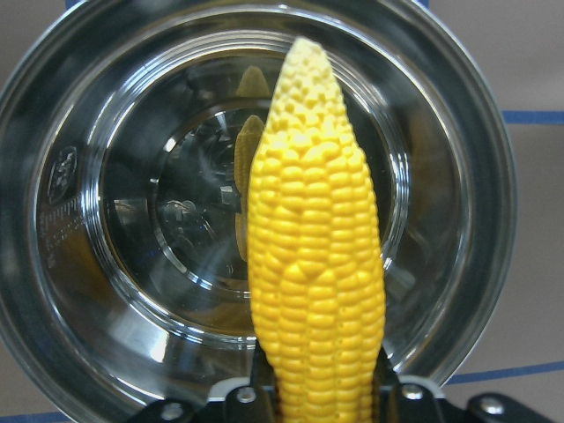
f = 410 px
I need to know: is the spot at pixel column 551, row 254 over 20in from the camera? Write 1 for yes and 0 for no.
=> 0
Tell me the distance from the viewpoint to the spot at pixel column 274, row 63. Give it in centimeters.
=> 23.2
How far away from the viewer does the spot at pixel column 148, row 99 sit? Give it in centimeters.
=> 23.9
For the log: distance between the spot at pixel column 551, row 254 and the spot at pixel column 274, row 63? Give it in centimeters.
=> 29.7
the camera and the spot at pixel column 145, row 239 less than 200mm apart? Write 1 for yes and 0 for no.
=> 0
